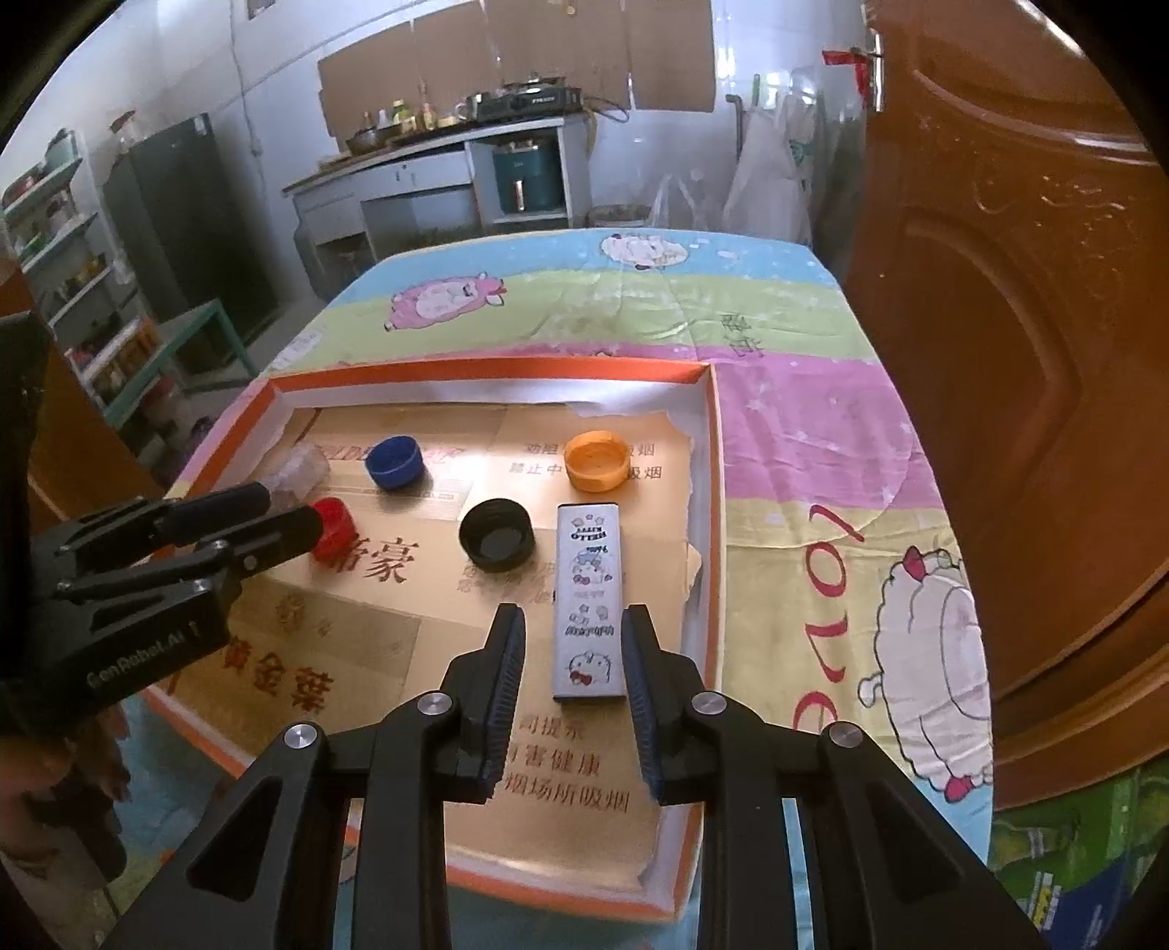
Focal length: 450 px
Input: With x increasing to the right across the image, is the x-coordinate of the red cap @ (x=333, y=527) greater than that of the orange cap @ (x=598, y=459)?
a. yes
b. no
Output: b
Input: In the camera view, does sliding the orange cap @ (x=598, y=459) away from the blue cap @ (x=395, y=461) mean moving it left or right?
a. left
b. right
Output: b
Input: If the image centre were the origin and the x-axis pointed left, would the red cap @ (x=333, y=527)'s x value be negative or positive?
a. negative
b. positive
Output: b
